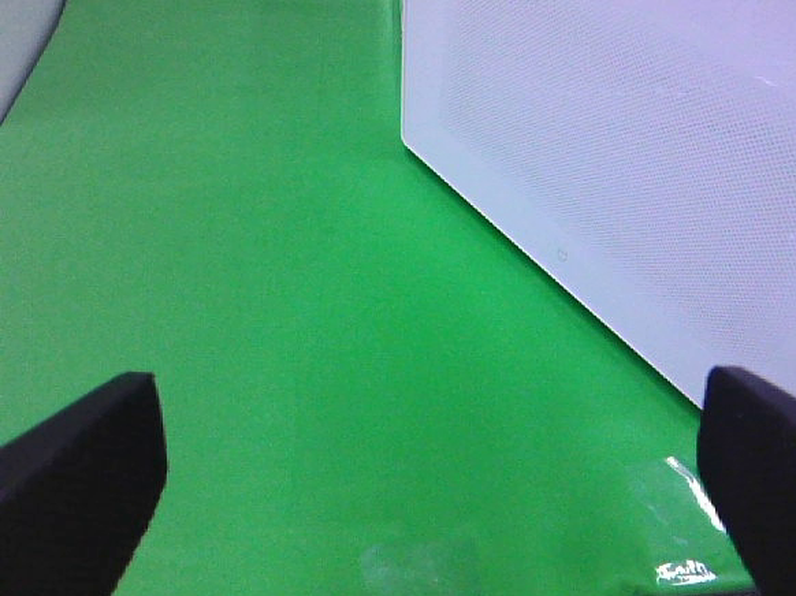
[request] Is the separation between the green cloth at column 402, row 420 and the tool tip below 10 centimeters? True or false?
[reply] false
